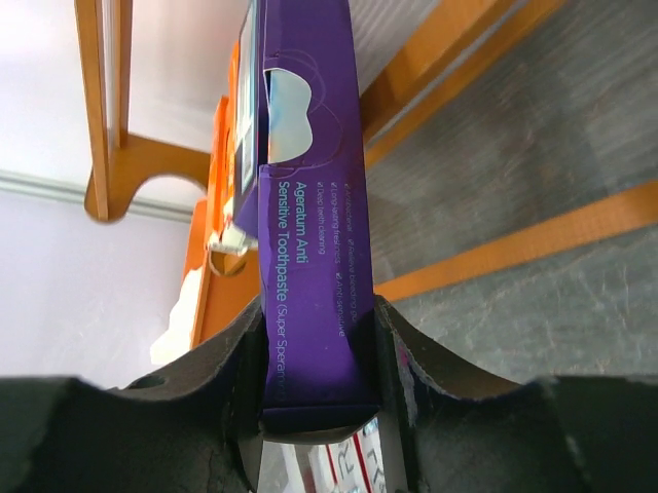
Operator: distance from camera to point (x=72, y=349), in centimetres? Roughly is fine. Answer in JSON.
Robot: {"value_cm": 72}
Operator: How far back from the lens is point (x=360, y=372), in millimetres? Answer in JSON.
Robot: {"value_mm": 117}
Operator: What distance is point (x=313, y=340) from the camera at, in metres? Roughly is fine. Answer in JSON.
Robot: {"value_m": 0.12}
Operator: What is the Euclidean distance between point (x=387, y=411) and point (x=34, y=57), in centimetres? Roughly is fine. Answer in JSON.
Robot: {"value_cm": 50}
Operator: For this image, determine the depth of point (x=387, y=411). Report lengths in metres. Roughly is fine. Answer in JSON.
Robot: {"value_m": 0.10}
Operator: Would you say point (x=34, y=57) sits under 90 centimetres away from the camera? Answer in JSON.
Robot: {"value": true}
